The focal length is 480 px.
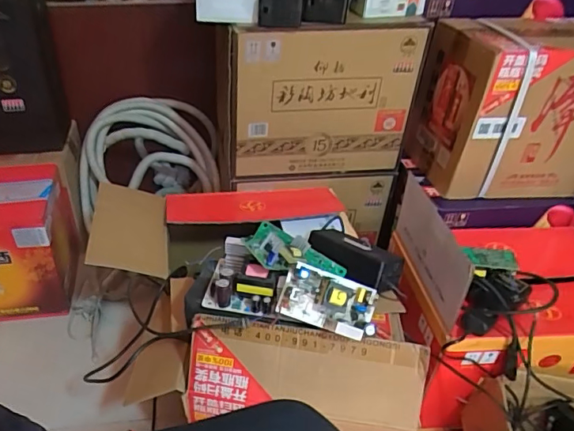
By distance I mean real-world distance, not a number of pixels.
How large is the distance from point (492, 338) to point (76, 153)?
107.1 centimetres

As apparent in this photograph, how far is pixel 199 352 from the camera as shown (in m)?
0.635

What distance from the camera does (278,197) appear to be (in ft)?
3.633

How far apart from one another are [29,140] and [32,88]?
0.427 feet

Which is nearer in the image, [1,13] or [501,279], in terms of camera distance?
[501,279]

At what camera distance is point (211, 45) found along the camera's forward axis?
3.208 feet

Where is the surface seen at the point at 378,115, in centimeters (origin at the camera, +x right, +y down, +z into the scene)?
(18.5, -20.7, 105.1)

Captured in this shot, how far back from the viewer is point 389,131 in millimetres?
1079

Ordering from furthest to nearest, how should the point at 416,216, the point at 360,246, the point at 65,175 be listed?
1. the point at 65,175
2. the point at 416,216
3. the point at 360,246

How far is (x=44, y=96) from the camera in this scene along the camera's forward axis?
1059mm

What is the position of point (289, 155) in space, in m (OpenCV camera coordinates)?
(0.002, -0.128, 1.056)

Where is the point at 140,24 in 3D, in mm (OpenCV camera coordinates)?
(-352, -453, 1136)

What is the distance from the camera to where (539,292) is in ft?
2.997

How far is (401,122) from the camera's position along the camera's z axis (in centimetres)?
107.7

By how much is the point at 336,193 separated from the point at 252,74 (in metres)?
0.354

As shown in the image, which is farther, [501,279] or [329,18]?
[329,18]

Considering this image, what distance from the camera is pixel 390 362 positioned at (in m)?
0.616

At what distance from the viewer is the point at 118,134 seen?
47.96 inches

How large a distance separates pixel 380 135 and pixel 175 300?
0.584m

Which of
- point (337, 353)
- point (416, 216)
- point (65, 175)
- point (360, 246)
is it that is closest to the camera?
point (337, 353)

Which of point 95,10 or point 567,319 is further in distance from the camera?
point 95,10

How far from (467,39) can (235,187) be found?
0.525 metres

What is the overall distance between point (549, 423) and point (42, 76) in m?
1.208
